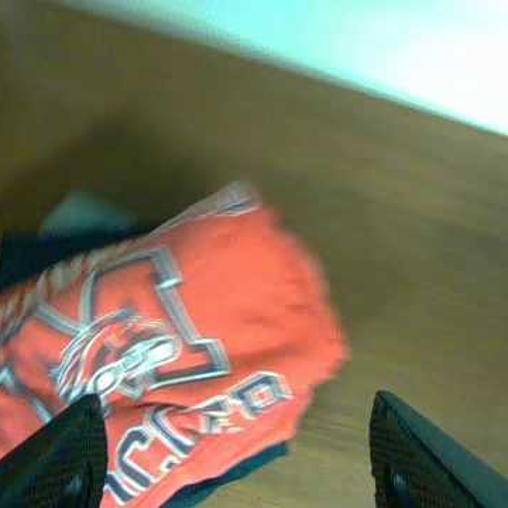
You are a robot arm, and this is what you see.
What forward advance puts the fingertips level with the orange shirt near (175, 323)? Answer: 7.2 inches
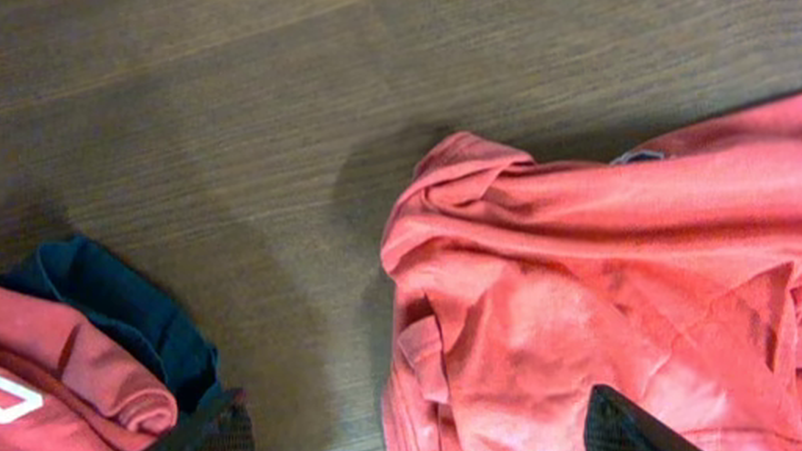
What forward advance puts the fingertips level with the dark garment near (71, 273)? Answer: 6.5 inches
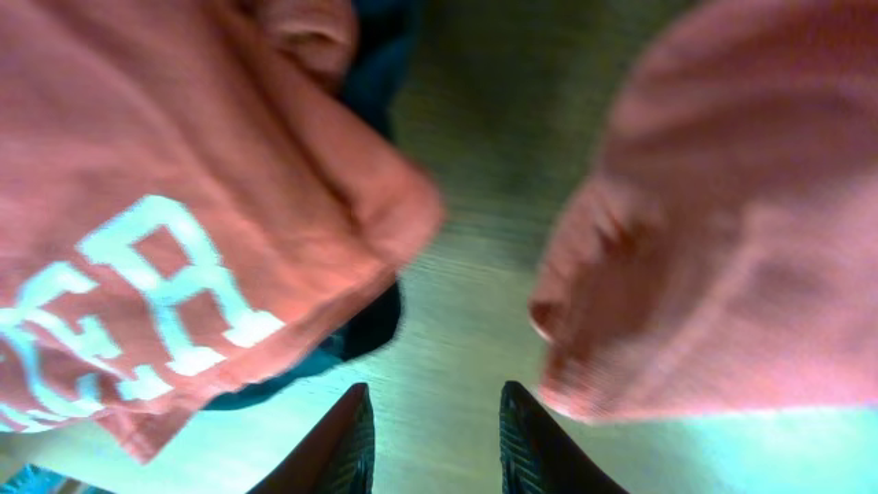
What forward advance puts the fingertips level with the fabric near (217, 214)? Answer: 1.6 inches
